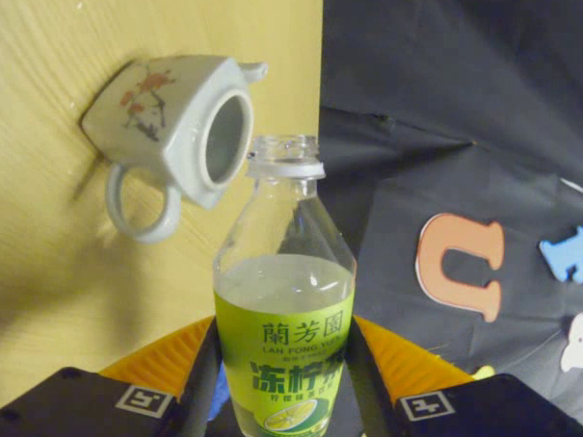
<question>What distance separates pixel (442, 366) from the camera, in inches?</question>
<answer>Somewhere near 3.5in.</answer>
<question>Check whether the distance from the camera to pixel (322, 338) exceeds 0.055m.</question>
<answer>yes</answer>
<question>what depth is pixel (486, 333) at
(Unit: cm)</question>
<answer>Around 61.9cm.</answer>
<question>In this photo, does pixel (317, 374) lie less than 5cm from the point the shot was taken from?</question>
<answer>no</answer>
